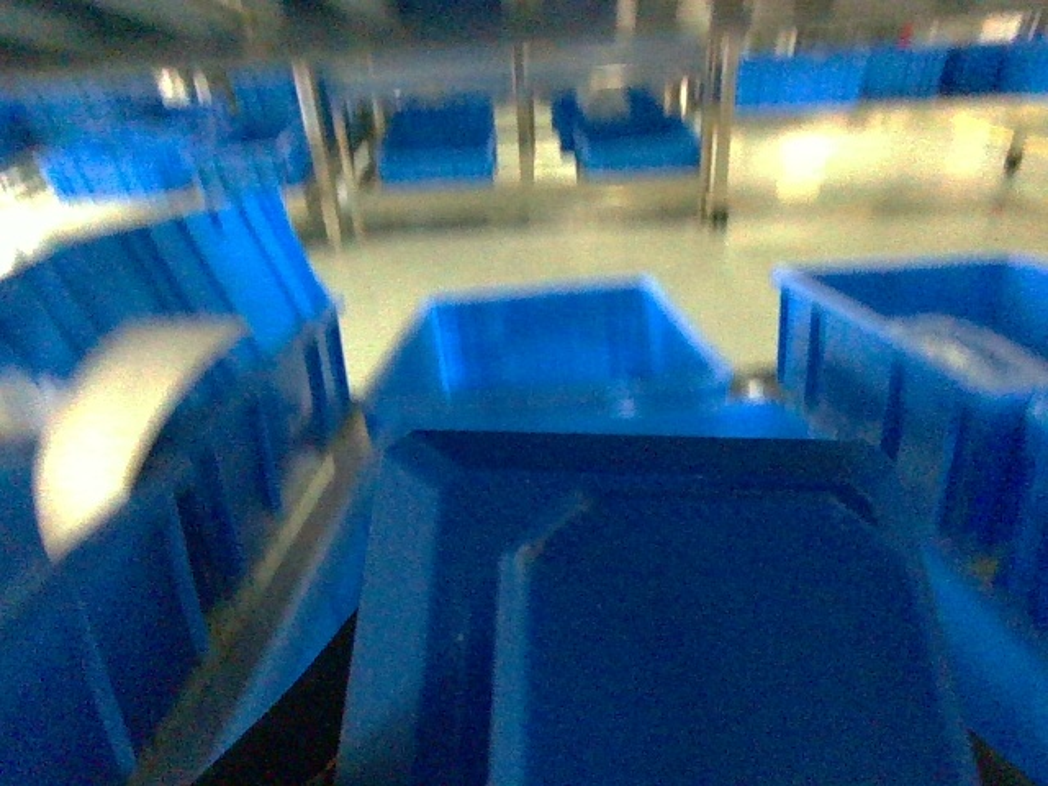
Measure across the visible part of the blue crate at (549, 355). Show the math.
Real size ≈ 31.6 cm
Endpoints: (382, 370), (705, 342)
Apparent size = √((705 − 382)² + (370 − 342)²) = 324 px
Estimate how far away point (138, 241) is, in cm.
52.2
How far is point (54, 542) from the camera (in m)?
0.432
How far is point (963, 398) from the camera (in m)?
0.521
